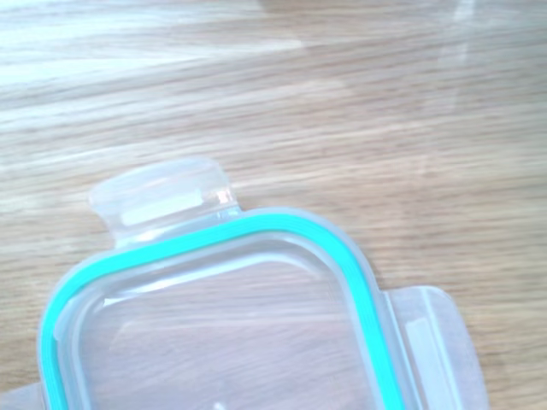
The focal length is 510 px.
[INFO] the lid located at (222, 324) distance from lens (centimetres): 19.1
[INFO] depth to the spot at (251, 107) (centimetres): 19.4
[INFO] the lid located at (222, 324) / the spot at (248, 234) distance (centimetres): 3.5
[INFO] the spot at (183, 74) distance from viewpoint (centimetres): 19.9
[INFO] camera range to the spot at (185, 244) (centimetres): 19.2
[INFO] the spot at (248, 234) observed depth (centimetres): 19.0
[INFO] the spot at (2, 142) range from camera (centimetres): 20.8
